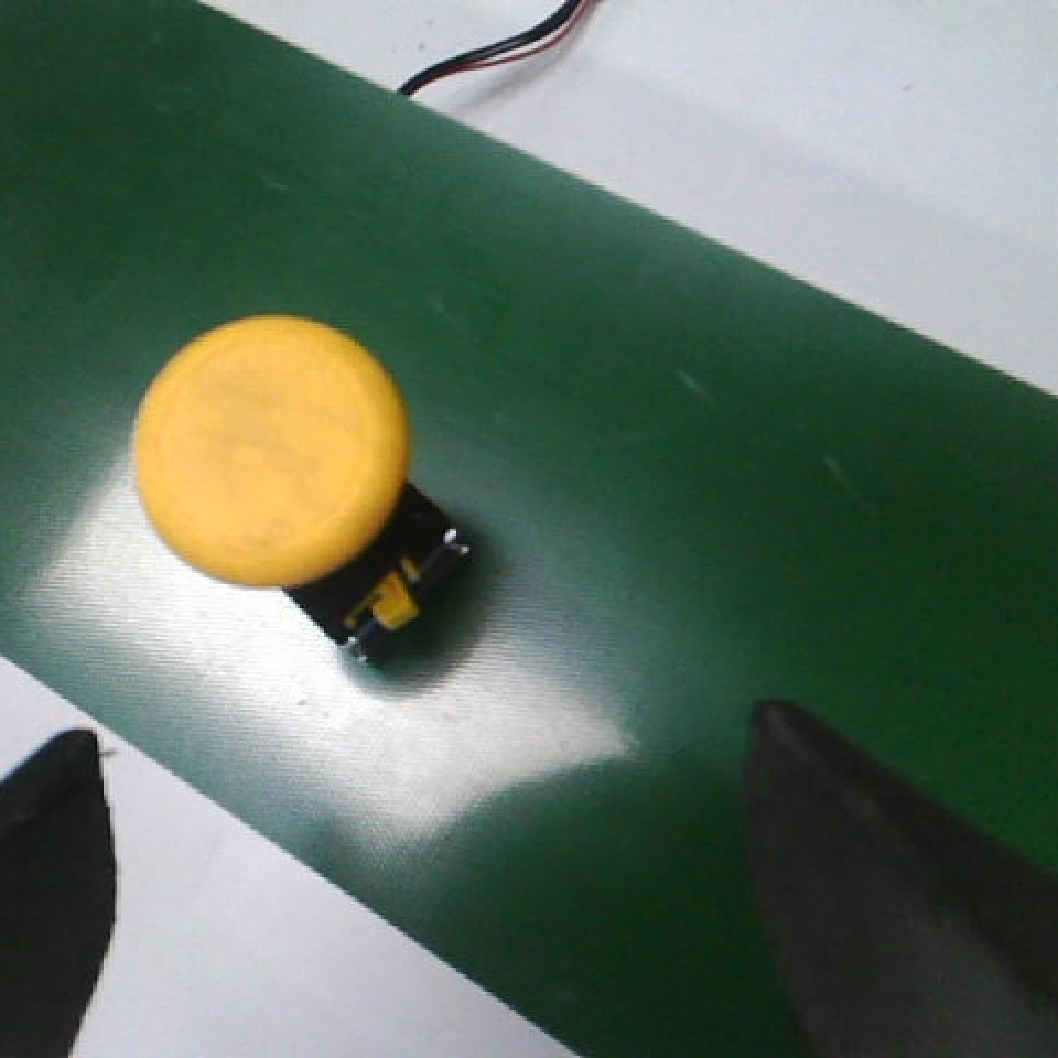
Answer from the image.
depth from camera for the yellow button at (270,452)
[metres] 0.140 m
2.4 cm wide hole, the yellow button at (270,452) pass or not Nope
